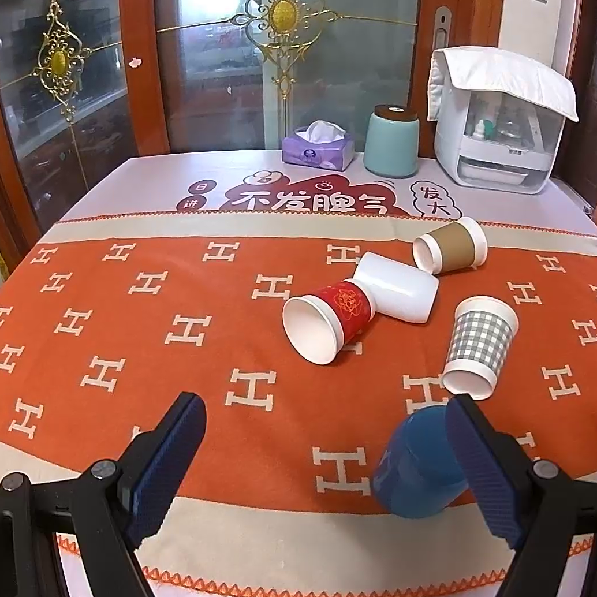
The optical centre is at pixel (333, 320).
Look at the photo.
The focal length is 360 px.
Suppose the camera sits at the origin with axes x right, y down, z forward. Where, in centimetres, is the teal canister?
13.0, -31.0, 66.3
